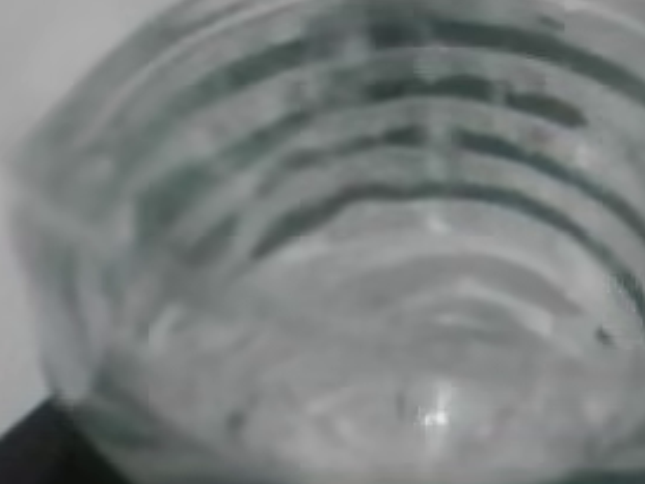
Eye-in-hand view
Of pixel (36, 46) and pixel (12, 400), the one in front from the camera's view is pixel (12, 400).
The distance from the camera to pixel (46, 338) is 19.9 centimeters.
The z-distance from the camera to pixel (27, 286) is 20.6 centimeters.
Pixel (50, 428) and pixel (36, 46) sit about 17.4 centimeters from each other.
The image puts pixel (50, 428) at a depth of 10.4 centimeters.
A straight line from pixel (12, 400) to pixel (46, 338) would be 1.4 centimeters long.
